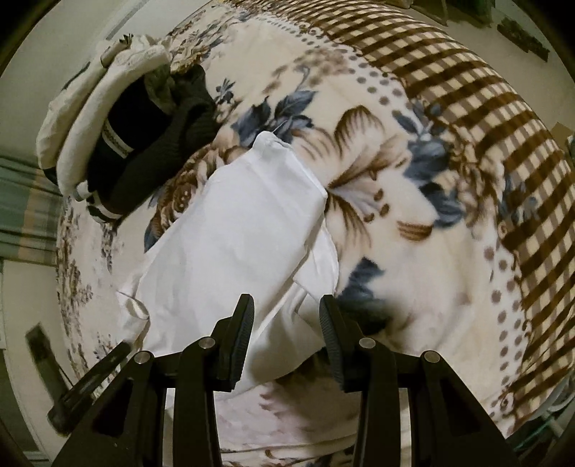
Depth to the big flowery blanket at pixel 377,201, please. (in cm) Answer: approx. 16.9 centimeters
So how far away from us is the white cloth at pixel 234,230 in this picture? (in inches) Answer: approx. 7.6 inches
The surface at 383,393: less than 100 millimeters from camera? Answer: yes
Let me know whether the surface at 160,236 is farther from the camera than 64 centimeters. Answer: no
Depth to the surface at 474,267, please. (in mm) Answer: approx. 125 millimeters
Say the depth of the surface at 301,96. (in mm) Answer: approx. 208 millimeters
